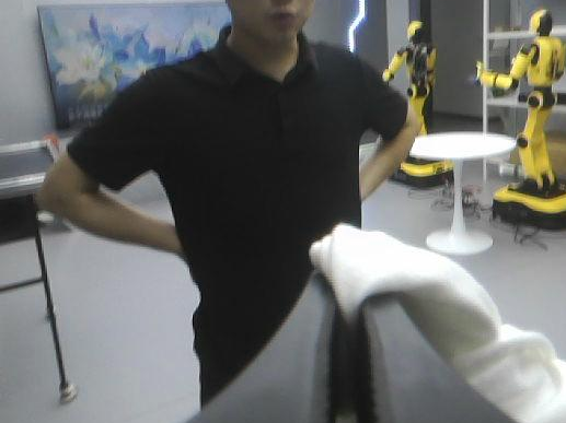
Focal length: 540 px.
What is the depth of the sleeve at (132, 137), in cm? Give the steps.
Actual size ~ 13.3 cm
Edges: (105, 111), (160, 165)
Apparent size = sqrt((160 - 105)**2 + (165 - 111)**2) = 77 px
Distance = focal length * actual size / apparent size = 540 * 13.3 / 77 = 93.3 cm
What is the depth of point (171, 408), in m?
2.256
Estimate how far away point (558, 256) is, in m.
3.616
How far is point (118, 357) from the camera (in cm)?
264.6
